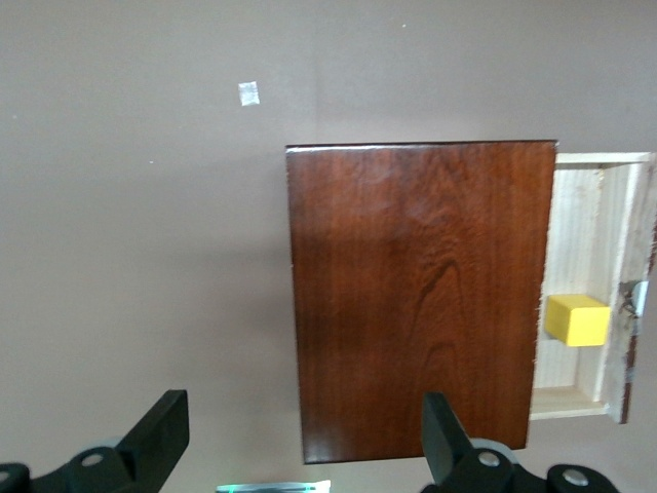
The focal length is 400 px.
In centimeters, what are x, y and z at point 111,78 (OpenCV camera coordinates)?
(-29.4, -23.0, 52.6)

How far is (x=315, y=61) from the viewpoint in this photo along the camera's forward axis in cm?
53.6

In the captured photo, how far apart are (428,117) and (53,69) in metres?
0.507

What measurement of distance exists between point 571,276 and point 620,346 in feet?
0.314

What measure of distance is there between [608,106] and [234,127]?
0.538 metres

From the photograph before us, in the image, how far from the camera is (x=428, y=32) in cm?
53.5

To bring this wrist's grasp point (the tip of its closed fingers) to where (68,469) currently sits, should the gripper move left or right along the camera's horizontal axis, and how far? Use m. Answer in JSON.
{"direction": "left", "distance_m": 0.058}

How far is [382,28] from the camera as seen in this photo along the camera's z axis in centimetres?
53.1

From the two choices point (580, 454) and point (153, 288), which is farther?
point (580, 454)

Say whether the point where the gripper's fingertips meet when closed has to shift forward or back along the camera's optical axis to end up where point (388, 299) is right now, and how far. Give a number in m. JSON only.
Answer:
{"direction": "forward", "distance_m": 0.233}

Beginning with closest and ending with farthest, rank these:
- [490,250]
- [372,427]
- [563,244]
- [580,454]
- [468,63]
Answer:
[490,250] < [372,427] < [563,244] < [468,63] < [580,454]

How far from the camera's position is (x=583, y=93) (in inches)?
22.29

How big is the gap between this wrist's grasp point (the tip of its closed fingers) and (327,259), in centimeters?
22.7

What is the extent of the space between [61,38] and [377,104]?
0.422 metres

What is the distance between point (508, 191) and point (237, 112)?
367 millimetres

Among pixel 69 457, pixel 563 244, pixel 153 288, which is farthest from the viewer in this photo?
pixel 69 457

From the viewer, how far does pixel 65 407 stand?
0.631m

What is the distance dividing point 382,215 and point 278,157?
0.243 metres

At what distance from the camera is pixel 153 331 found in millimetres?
610

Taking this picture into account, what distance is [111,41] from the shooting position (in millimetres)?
516

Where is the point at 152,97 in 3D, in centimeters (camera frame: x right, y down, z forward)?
(-24.2, -20.8, 53.4)

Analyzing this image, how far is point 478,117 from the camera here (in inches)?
22.26

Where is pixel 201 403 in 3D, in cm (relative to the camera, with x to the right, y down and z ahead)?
(-21.1, 24.7, 64.2)

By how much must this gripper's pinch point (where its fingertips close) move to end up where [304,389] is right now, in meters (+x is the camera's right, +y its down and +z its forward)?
(-0.018, 0.083, 0.252)

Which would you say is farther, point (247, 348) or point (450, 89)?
point (247, 348)

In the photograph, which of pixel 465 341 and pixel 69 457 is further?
pixel 69 457

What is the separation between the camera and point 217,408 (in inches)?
25.43
